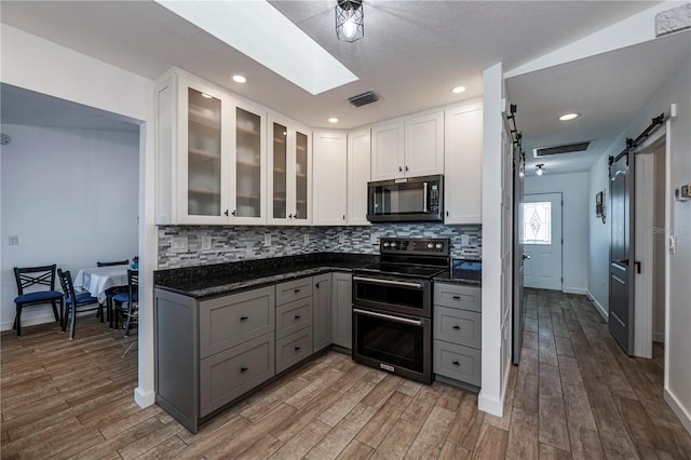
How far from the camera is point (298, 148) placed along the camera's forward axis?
125 inches

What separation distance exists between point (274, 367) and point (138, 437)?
94 centimetres

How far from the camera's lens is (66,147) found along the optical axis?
424 centimetres

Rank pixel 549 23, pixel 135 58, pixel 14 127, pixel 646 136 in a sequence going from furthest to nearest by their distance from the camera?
1. pixel 14 127
2. pixel 646 136
3. pixel 135 58
4. pixel 549 23

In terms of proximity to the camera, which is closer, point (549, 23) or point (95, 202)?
point (549, 23)

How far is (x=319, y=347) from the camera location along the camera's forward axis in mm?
2895

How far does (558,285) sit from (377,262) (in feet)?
15.7

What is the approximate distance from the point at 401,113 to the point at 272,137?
51.2 inches

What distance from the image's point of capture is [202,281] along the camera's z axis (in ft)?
7.58

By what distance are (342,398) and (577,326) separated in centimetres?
350

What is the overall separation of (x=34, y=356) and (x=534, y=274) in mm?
7894

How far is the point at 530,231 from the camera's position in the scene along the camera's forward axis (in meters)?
6.23

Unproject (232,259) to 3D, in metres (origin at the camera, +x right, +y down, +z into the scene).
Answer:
(-1.09, 0.29, 2.79)

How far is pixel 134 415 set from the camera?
2062 millimetres

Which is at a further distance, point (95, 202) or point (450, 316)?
point (95, 202)

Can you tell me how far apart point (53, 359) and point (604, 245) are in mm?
7020

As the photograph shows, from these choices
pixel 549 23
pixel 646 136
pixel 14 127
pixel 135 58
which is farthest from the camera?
pixel 14 127

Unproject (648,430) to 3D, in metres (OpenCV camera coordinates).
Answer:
(1.96, 1.30, 1.88)

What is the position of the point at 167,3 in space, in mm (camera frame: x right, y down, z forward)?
(-920, -1172, 1502)

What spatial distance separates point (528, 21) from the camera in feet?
5.31

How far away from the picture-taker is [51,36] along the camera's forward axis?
1722mm

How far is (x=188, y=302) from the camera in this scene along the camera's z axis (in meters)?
1.91

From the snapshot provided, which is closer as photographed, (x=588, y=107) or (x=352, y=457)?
(x=352, y=457)
